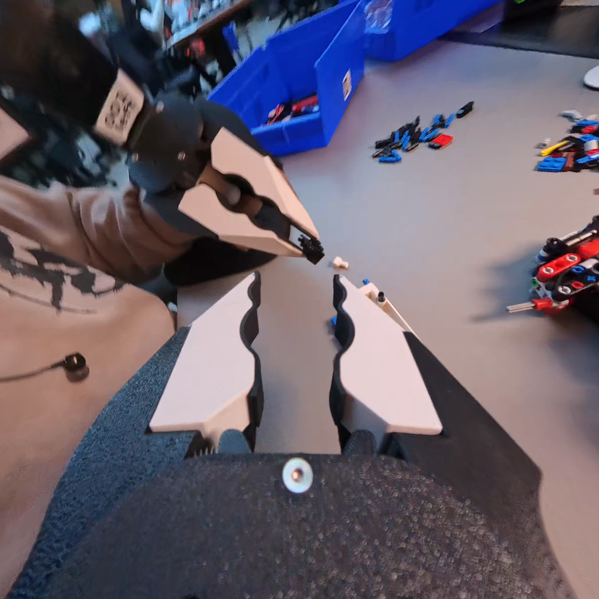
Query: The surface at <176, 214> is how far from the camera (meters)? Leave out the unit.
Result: 0.187
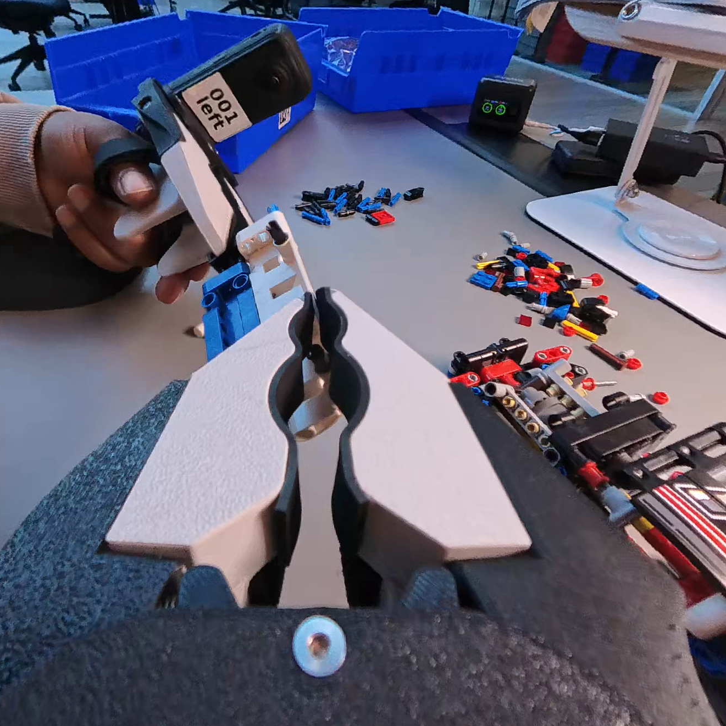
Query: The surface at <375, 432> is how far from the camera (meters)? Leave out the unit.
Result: 0.084
